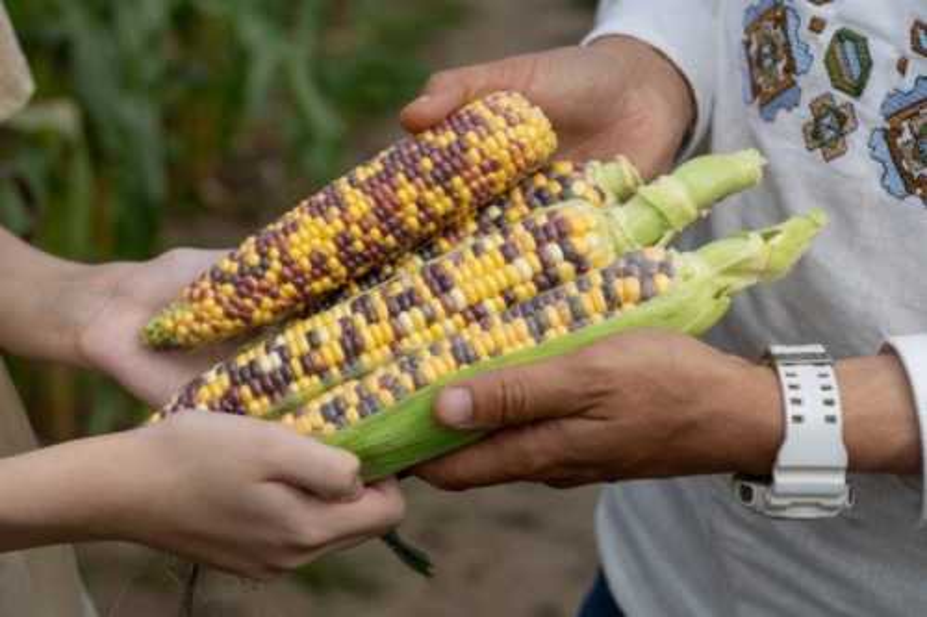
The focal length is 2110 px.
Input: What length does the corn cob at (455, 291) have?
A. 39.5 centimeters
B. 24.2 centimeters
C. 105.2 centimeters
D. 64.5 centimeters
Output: B
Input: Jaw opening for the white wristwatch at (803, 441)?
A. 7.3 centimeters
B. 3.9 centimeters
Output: B
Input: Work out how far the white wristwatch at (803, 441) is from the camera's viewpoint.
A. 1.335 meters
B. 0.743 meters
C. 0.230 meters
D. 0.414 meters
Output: B
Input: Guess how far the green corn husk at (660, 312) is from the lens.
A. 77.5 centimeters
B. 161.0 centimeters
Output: A
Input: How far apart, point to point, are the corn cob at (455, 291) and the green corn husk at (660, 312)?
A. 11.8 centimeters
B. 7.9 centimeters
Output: B
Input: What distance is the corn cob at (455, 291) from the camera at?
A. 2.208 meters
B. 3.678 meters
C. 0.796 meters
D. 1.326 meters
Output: C
